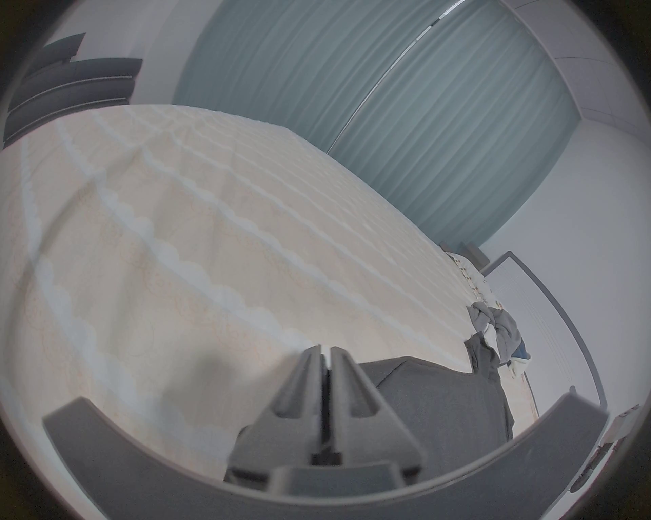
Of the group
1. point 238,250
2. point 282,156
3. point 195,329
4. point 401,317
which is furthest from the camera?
point 282,156

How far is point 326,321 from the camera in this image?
0.145 m

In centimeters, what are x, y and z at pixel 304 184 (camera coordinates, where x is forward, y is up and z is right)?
(33.9, 15.3, -4.2)

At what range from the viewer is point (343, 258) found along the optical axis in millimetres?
229

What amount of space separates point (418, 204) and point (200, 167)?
1557mm

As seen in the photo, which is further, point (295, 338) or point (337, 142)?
point (337, 142)

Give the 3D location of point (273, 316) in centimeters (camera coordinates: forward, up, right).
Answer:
(11.9, -4.0, -3.7)

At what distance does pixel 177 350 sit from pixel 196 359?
1.1 centimetres

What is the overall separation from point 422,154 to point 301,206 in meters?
1.367

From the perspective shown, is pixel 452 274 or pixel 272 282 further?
pixel 452 274

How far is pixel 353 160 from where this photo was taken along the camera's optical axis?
4.108ft

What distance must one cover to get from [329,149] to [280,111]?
0.509 m

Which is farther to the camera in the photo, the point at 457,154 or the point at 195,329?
the point at 457,154

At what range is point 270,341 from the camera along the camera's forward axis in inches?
4.18

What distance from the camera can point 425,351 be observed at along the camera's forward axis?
0.198 m

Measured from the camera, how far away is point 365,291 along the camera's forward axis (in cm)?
20.8

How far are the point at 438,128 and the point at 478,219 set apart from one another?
0.933m

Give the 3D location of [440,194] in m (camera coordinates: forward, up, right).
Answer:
(1.267, 0.554, 0.968)

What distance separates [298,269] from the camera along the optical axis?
0.167 meters

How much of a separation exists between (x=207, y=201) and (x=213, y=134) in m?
0.255

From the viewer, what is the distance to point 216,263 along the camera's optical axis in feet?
0.388

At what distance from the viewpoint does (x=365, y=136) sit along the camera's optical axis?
1128mm

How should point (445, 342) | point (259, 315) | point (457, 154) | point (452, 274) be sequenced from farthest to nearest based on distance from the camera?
point (457, 154) > point (452, 274) > point (445, 342) > point (259, 315)
